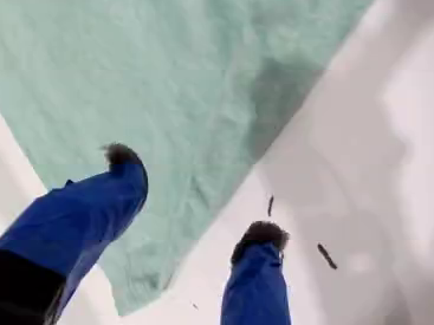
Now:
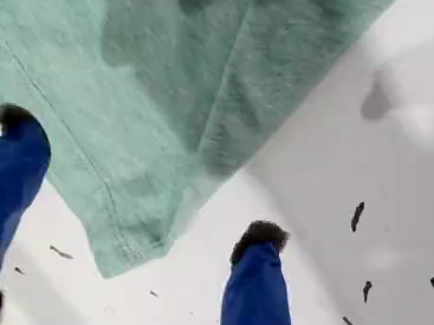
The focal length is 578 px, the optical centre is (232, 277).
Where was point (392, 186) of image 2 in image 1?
[307, 175]
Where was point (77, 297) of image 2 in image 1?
[96, 290]
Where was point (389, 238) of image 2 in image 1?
[308, 212]
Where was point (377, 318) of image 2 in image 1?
[305, 278]
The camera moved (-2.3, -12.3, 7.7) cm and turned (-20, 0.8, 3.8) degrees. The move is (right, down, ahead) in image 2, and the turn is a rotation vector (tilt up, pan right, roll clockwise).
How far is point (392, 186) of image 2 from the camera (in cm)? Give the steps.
In image 1: (307, 175)
Lens distortion: small
Corrected for the turn = (307, 175) rotated by (20, -0.8, -3.8) degrees = (293, -62)
Shift in y = -62 - 186 = -248 px
Pixels from centre = -62 - 277 = -339 px
Depth = (focal length · move down - pixels from centre · move ahead) / shift = (578 · (-12.3) - (-339) · 7.7) / (-248) = (-7109.4 - (-2610.3)) / (-248) = -4499.1 / (-248) = 18.1 cm
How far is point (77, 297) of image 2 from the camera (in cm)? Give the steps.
In image 1: (96, 290)
Lens distortion: small
Corrected for the turn = (96, 290) rotated by (20, -0.8, -3.8) degrees = (74, 91)
Shift in y = 91 - 297 = -206 px
Pixels from centre = 91 - 277 = -186 px
Depth = (focal length · move down - pixels from centre · move ahead) / shift = (578 · (-12.3) - (-186) · 7.7) / (-206) = (-7109.4 - (-1432.2)) / (-206) = -5677.2 / (-206) = 27.6 cm
